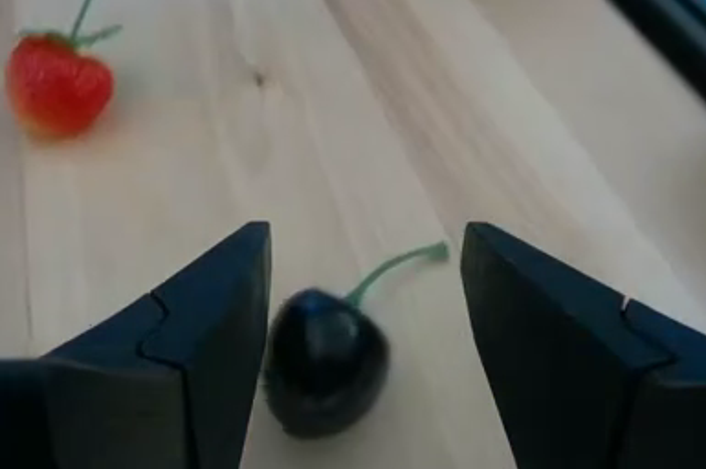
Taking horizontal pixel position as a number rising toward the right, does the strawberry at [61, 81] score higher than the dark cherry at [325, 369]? no
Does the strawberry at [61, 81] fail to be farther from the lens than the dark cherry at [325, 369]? no
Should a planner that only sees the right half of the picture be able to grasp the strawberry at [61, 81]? no
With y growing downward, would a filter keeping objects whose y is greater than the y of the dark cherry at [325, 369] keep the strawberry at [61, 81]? no
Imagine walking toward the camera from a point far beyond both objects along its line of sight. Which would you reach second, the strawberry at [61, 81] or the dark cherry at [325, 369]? the dark cherry
